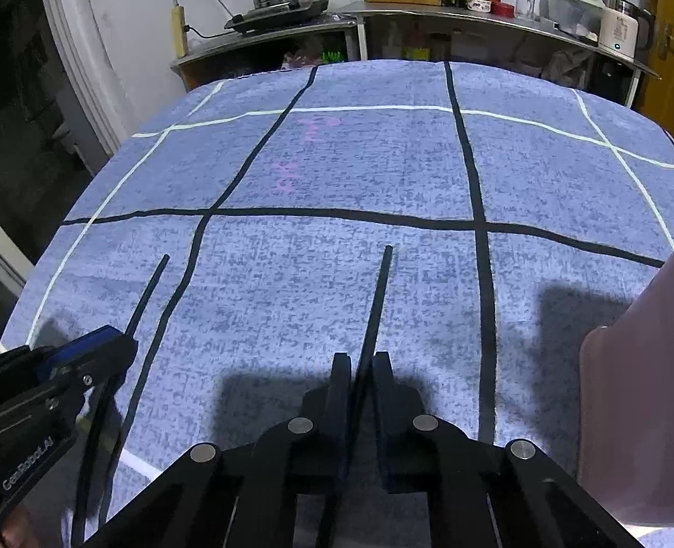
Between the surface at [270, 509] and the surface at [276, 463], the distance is 1.4 cm.
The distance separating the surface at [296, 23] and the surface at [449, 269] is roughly 111.0 cm.
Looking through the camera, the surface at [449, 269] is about 14.4 cm away.
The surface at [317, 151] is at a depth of 22.3 cm.
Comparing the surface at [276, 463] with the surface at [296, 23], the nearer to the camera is the surface at [276, 463].
